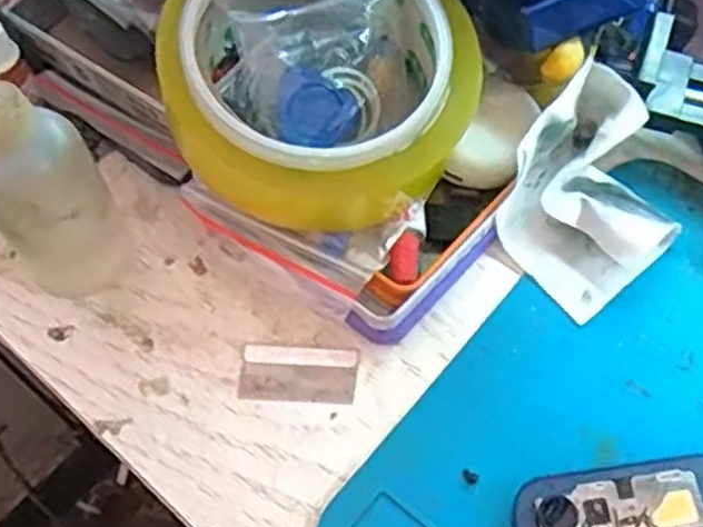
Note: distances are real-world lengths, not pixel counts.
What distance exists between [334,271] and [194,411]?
64mm

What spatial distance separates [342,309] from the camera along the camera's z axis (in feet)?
0.865

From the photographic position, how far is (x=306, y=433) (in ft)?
0.893

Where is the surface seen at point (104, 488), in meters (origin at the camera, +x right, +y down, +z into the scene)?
(-0.289, 0.265, 1.041)

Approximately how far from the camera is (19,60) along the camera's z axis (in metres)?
0.324

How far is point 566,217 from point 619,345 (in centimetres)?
4.8

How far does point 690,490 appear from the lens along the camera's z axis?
246 millimetres

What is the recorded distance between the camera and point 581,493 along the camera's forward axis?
24.7cm

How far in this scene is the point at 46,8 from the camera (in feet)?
1.083

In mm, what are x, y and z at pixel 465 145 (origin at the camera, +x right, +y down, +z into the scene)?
(42, -43, 298)

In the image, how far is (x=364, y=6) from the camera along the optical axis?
0.272 meters

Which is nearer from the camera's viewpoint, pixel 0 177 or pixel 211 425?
pixel 0 177

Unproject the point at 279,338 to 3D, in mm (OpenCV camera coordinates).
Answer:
(-24, 25, 291)

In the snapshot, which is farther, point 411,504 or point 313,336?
point 313,336

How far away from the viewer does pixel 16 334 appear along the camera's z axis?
0.299m

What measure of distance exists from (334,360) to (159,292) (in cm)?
6.8

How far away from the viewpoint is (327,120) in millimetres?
274

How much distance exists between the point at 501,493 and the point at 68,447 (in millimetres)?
850

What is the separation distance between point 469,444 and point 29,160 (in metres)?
0.156

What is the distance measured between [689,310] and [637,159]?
0.068 metres

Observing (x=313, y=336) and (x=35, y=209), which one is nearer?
(x=35, y=209)
